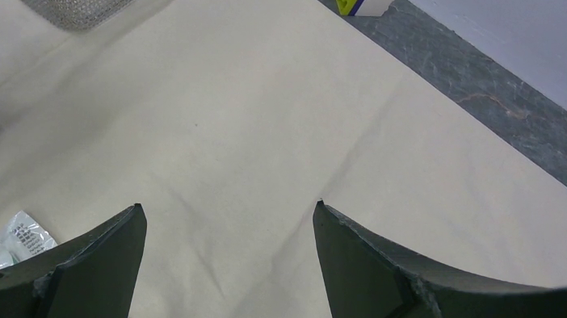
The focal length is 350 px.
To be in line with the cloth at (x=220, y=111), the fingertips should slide 0.010 m to the left.
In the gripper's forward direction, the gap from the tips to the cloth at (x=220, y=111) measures 0.188 m.
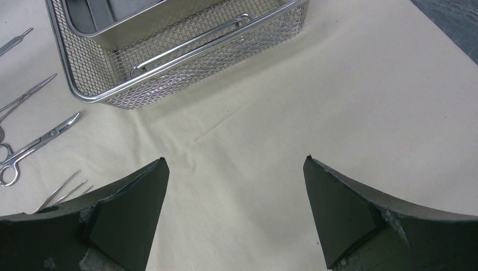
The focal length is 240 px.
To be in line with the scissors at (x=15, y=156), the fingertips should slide 0.278 m to the left.
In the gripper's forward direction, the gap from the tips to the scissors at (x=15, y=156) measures 0.091 m.
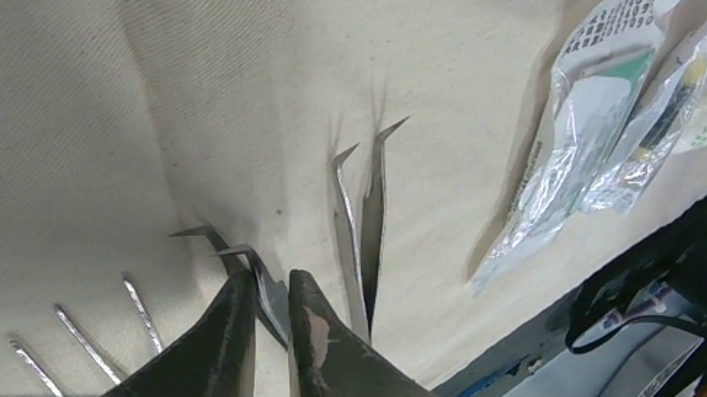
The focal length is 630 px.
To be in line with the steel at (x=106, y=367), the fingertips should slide 0.039 m to the left.
